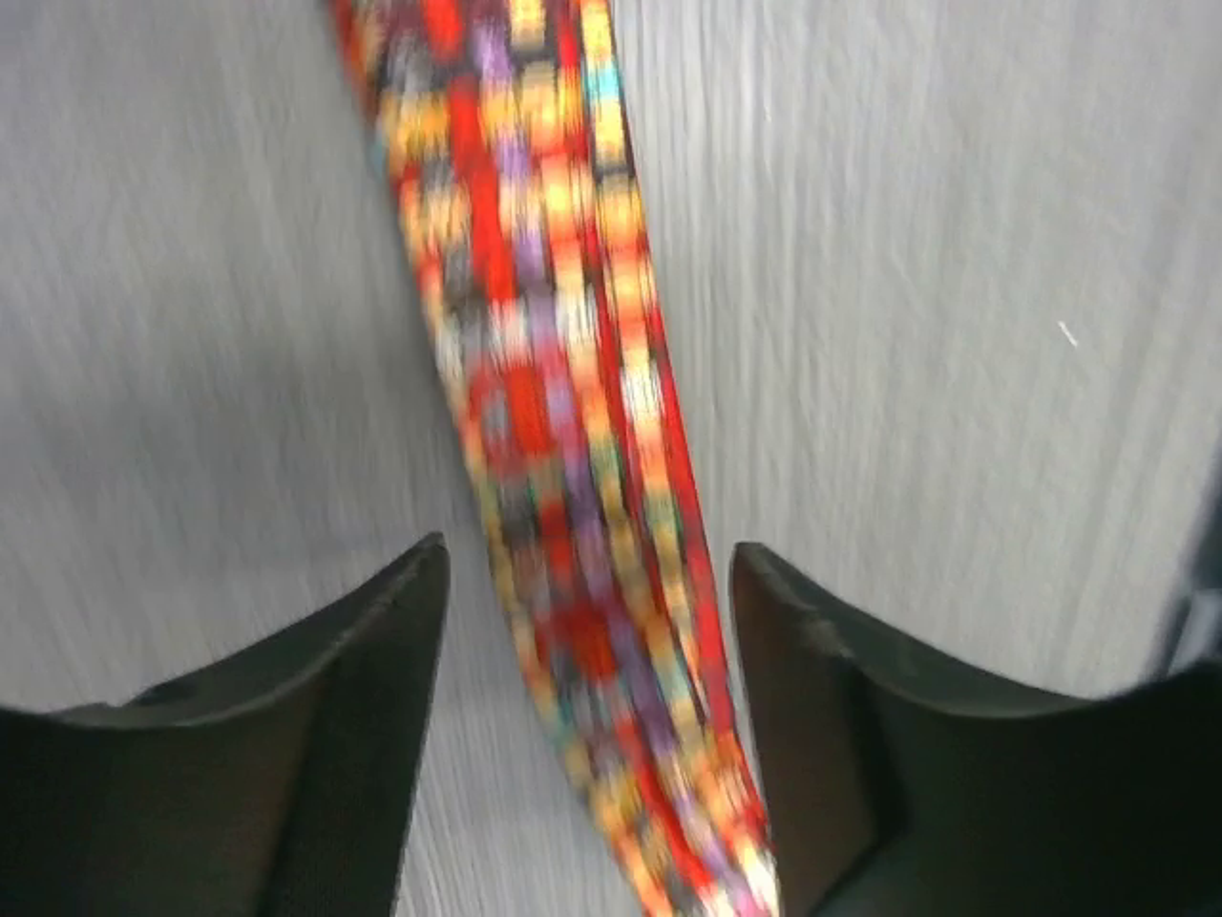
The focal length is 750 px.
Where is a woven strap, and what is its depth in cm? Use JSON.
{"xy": [489, 96], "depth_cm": 12.6}
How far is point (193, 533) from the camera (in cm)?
15.4
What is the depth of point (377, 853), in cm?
9.6
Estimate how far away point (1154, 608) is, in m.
0.224
